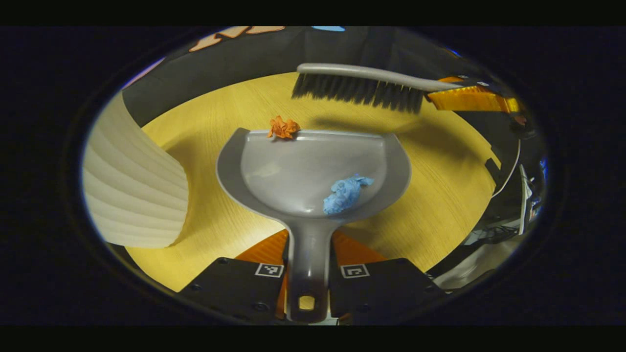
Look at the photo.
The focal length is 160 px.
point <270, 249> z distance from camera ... 0.095 m.
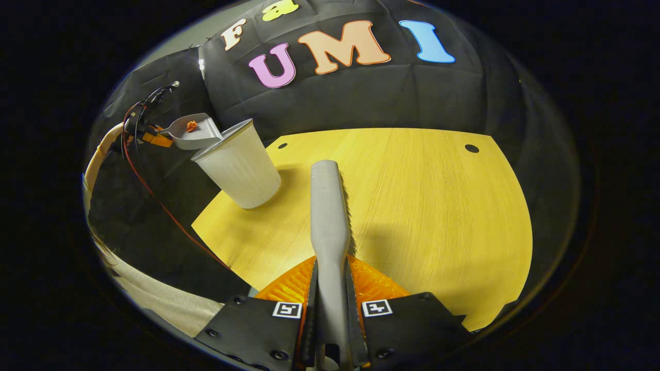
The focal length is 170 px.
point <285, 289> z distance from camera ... 0.091 m.
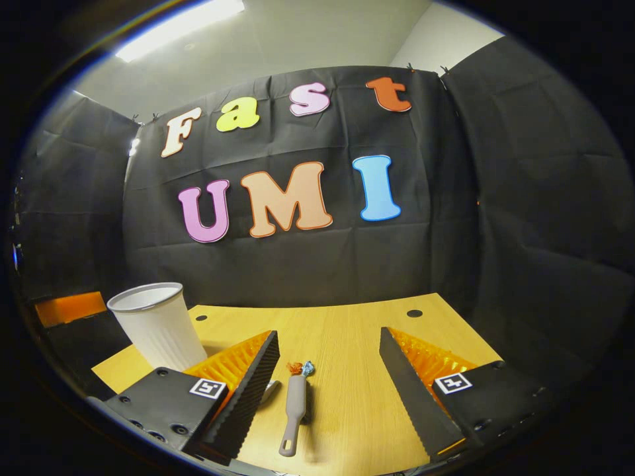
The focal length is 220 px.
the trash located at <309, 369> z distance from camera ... 0.347 m.
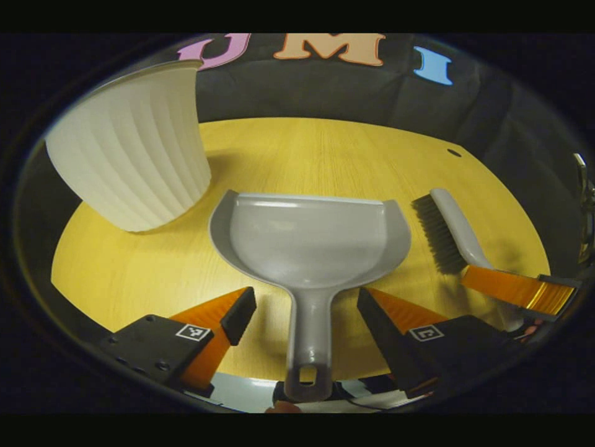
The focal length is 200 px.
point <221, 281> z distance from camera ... 0.169 m.
